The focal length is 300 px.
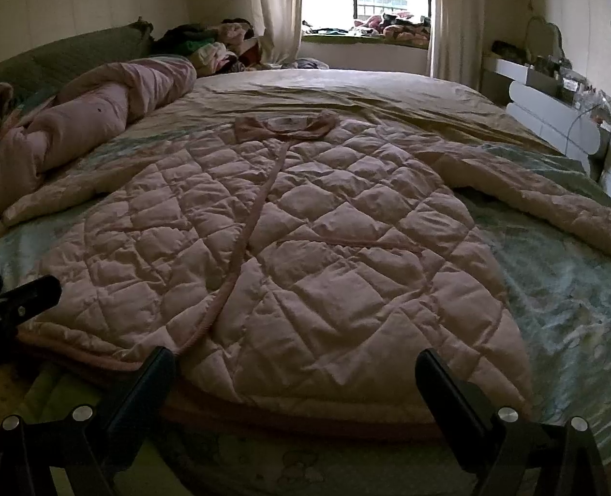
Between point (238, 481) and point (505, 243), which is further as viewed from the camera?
point (505, 243)

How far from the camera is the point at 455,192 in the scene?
407 mm

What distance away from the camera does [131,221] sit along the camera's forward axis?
340mm

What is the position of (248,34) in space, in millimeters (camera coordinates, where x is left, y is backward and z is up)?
(457, -2016, 1832)

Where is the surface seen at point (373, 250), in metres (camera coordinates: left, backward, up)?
(-0.063, -0.271, -0.002)

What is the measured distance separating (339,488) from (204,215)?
0.985ft

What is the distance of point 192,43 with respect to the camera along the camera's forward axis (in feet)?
5.256

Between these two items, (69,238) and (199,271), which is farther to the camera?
(69,238)

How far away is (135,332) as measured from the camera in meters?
0.203

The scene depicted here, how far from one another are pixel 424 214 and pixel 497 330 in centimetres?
16.3

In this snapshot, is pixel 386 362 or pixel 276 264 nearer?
pixel 386 362

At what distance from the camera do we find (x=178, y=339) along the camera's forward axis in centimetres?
20.1

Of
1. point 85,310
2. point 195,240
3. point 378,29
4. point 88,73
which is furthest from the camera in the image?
point 378,29

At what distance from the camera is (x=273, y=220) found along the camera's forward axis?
0.319 meters

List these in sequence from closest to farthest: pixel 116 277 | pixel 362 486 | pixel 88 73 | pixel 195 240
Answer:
1. pixel 362 486
2. pixel 116 277
3. pixel 195 240
4. pixel 88 73

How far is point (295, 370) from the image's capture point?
18.2 cm

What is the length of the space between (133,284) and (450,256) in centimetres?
29.9

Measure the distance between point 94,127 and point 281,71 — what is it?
1.163 metres

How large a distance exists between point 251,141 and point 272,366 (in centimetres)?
47.1

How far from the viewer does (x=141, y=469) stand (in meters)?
0.130

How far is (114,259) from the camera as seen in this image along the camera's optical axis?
0.874 feet

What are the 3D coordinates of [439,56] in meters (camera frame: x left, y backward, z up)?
(-1.199, -2.045, 1.730)

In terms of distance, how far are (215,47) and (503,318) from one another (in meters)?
2.284
